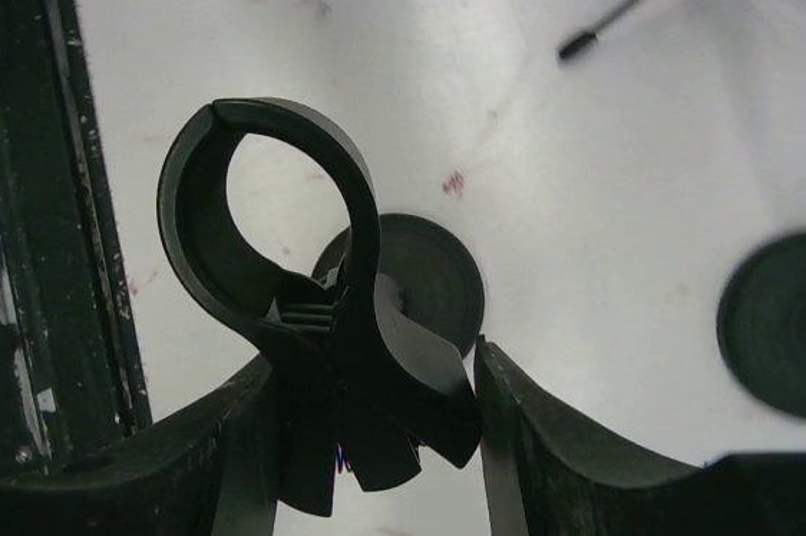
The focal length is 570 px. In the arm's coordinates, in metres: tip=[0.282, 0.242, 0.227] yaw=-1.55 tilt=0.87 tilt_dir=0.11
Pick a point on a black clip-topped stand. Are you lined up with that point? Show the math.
Black clip-topped stand: pixel (373, 386)
Going straight down, the gripper lands at: (385, 355)
Error right in the picture ≈ 0.001 m
Error up in the picture ≈ -0.004 m
Picture right, in the arm's axes = (cos(yaw), sin(yaw)) = (cos(-1.55), sin(-1.55)) = (0.021, -1.000)
Picture up, in the arm's axes = (-sin(yaw), cos(yaw)) = (1.000, 0.021)
Move = error right × picture right + error up × picture up = 0.001 × (0.021, -1.000) + (-0.004) × (1.000, 0.021) = (-0.004, -0.001) m
Target = tip + move = (0.282, 0.242) + (-0.004, -0.001) = (0.278, 0.241) m
Distance to move = √((-0.004)² + (-0.001)²) = 0.004 m
Lined up (within 0.02 m)? 0.004 < 0.02, so yes
